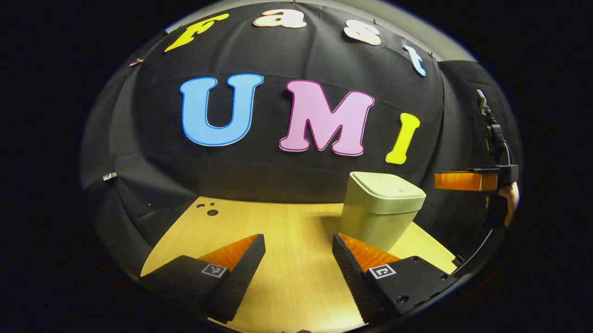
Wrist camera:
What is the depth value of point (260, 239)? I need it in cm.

Point (260, 239) sits about 13.9cm away.

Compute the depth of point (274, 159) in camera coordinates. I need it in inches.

Estimated at 22.4in.

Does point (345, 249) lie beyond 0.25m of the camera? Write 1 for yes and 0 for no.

0

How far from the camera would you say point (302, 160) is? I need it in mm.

I'd say 587mm.

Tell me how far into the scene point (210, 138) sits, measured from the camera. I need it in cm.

46.6cm from the camera.

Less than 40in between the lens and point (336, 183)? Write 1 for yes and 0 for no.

1

